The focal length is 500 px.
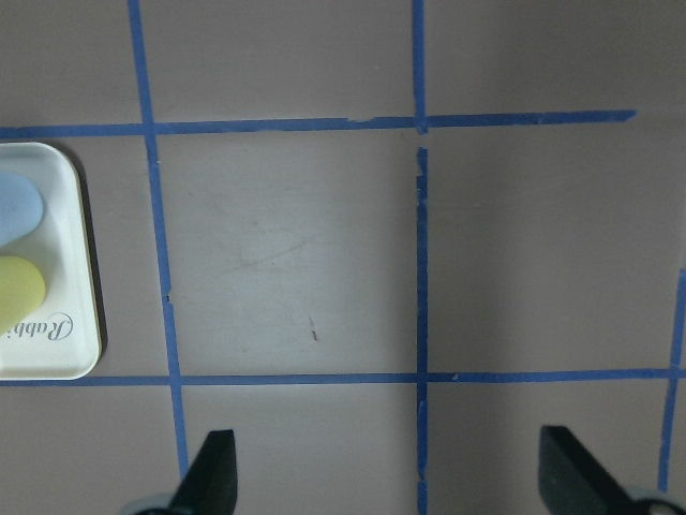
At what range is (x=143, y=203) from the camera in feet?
1.484

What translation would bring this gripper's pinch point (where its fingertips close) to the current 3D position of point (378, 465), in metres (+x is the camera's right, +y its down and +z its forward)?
(0.021, 0.151, 0.345)

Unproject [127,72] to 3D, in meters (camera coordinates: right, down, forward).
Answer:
(-0.189, -0.162, 0.429)

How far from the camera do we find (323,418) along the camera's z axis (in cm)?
49.5

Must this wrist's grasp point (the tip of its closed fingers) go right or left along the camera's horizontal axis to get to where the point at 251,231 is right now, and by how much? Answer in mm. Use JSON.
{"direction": "left", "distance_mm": 99}

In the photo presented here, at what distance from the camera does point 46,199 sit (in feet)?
1.477

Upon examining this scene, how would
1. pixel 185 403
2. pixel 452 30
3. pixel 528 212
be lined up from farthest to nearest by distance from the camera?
pixel 185 403, pixel 528 212, pixel 452 30

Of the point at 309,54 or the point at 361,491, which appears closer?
the point at 309,54

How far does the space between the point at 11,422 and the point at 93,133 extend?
0.306 meters

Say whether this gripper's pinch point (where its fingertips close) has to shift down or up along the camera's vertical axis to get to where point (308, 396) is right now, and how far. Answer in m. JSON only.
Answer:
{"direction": "down", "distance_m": 0.077}

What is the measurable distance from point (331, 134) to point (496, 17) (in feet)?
0.550

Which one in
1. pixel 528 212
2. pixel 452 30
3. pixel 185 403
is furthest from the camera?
pixel 185 403

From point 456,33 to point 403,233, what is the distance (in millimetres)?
174

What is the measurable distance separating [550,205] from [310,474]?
353 millimetres

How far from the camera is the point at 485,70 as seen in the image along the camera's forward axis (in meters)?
0.423

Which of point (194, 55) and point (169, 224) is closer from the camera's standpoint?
point (194, 55)

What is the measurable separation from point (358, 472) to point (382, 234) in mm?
247

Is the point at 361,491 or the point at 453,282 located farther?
the point at 361,491

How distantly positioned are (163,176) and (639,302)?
454 millimetres

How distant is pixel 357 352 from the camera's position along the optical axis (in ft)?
1.574

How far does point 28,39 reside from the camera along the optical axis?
16.70 inches

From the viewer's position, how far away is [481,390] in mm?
486

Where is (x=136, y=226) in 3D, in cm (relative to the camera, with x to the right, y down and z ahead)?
(-19.2, -3.0, 45.7)

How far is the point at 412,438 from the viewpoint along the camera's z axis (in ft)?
1.634

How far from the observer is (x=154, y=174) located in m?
0.447

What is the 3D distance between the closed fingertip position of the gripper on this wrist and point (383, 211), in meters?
0.308

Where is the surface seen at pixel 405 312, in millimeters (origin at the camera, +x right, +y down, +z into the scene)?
(57, 50, 470)
